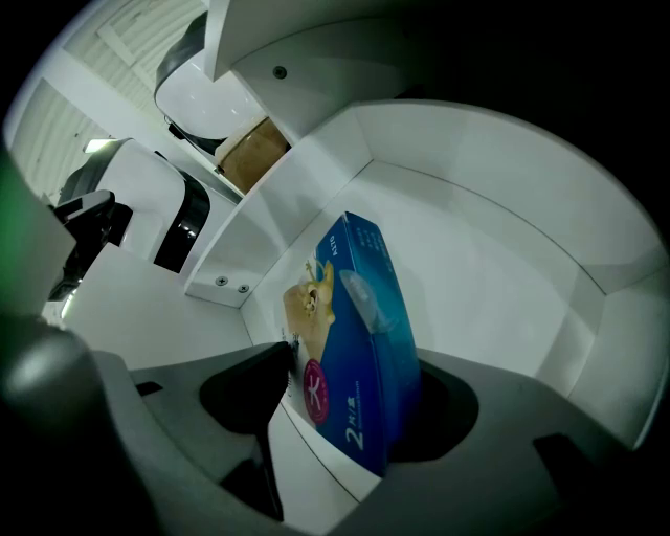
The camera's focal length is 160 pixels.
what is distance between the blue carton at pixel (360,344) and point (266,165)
Approximately 30.0 cm
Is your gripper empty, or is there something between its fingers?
Something is between them
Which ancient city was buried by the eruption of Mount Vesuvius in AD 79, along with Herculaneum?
Pompeii
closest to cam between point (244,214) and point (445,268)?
Point (445,268)
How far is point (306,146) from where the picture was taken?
Approximately 14.1 cm
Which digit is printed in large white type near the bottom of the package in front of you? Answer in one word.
Two
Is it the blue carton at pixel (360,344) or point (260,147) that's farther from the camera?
Point (260,147)
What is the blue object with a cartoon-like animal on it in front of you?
It is a blue cardboard box of some packaged product.
